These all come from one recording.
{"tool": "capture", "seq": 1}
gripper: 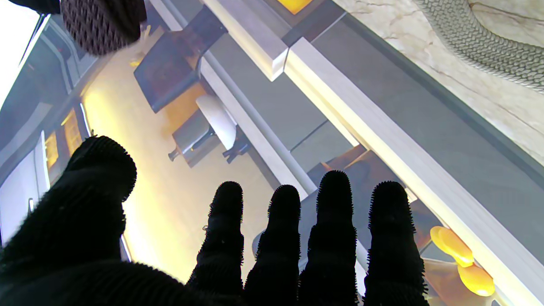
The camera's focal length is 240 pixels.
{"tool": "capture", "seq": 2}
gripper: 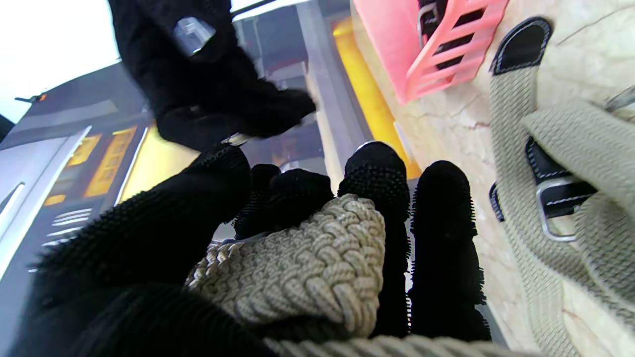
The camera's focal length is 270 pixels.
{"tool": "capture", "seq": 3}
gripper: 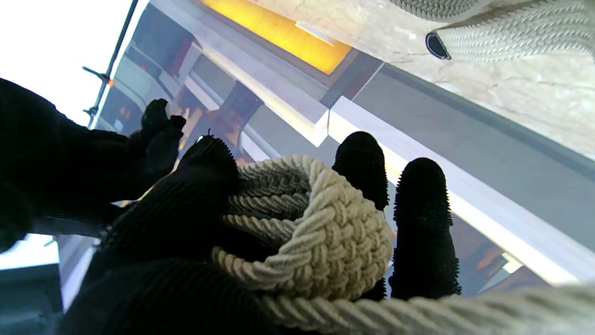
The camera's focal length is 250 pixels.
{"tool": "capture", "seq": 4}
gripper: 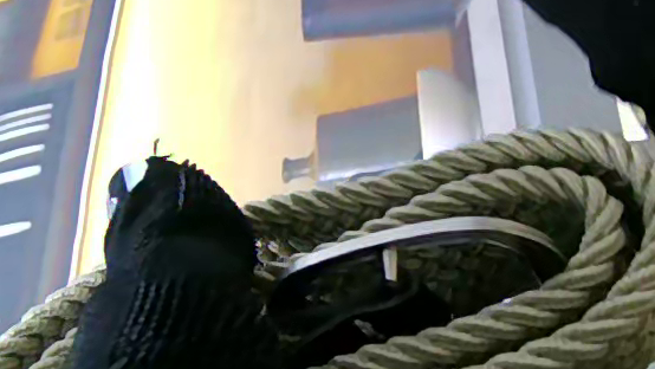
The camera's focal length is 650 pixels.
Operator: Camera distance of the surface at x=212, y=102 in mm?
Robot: 601 mm
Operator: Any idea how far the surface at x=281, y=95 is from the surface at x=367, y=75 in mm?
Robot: 77 mm
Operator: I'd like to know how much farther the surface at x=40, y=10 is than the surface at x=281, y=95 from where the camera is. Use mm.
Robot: 190 mm
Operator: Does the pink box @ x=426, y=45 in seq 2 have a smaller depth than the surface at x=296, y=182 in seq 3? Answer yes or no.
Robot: no
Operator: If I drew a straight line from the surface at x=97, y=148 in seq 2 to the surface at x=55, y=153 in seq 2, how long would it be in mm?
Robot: 130 mm
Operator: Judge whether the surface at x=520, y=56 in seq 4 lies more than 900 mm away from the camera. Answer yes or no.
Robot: no
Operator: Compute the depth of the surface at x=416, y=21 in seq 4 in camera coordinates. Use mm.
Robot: 546 mm
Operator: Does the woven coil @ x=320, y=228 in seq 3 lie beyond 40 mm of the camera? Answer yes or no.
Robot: yes
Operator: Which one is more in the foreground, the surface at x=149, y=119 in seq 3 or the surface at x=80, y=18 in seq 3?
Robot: the surface at x=149, y=119 in seq 3
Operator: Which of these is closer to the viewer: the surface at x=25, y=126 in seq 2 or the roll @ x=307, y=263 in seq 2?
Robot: the roll @ x=307, y=263 in seq 2
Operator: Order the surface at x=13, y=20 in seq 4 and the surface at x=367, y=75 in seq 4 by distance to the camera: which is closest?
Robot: the surface at x=367, y=75 in seq 4
